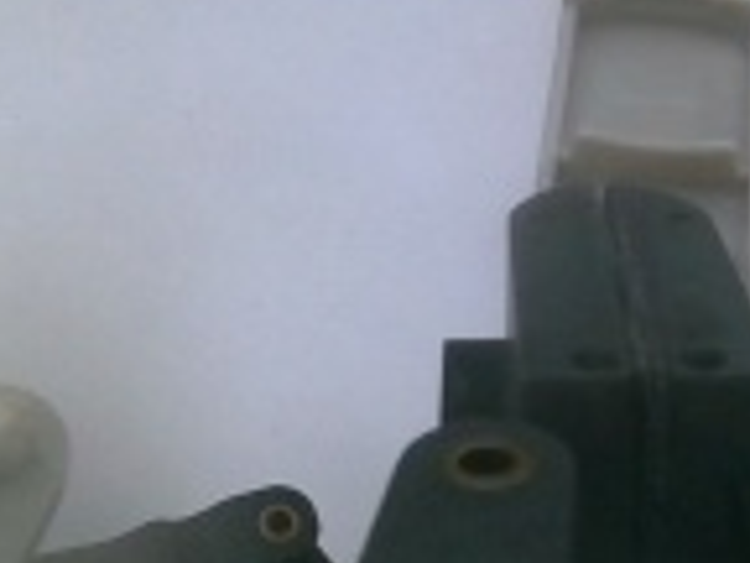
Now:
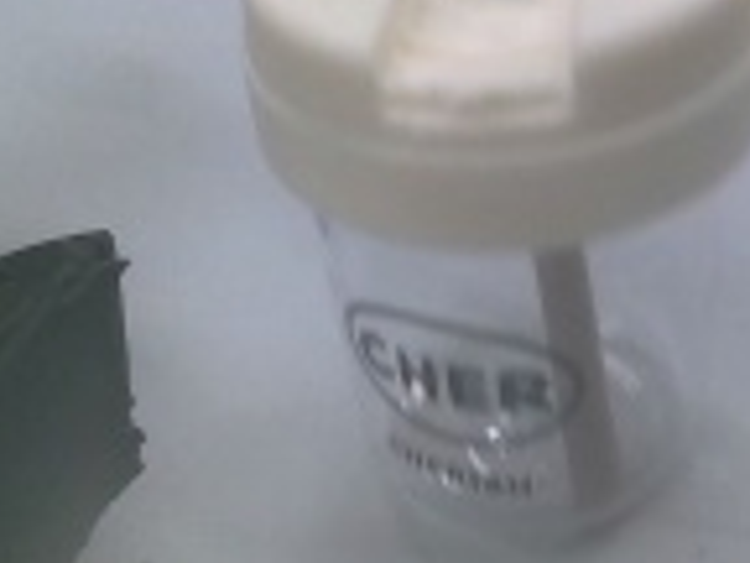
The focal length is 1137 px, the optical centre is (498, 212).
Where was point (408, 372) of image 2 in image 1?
out of view
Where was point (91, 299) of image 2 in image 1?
on the gripper
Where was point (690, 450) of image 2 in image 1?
out of view
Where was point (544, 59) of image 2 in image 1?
out of view
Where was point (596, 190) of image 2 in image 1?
out of view
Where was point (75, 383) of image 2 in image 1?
on the gripper
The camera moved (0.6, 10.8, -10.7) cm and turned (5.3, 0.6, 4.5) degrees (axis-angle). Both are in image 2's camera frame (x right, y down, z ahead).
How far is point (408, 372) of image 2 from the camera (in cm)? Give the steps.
Same point in image 1: out of view, so can't triangulate
Depth by eye: about 18.7 cm
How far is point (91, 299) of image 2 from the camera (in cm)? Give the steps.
Same point in image 1: it moves with the camera, so can't triangulate
Depth by eye: about 8.5 cm
